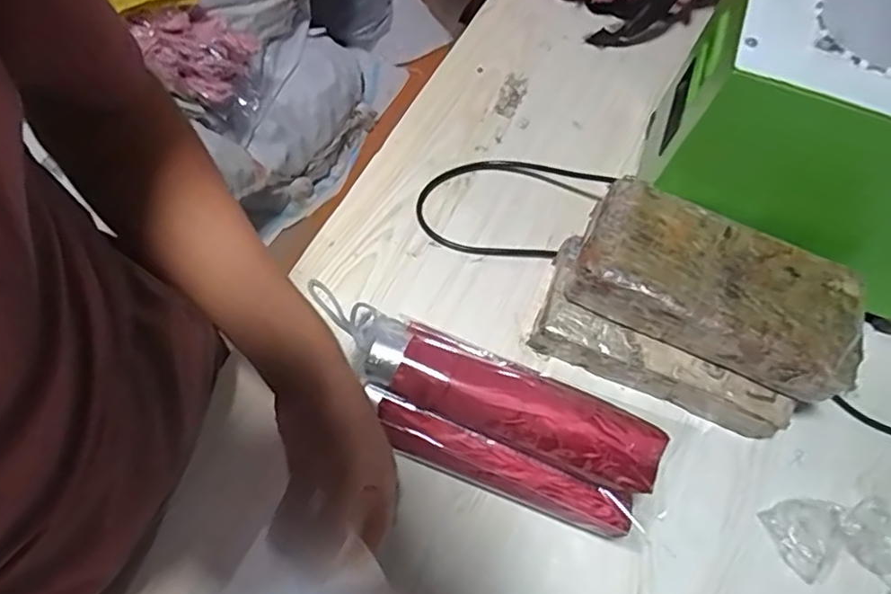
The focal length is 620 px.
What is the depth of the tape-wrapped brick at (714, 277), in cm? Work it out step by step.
Edges: (580, 237), (862, 361)
Real span: about 26.7 cm
Apparent span = sqrt((862 - 580)^2 + (361 - 237)^2) = 308 px
Depth = focal length * real span / apparent span = 620 * 26.7 / 308 = 53.7 cm
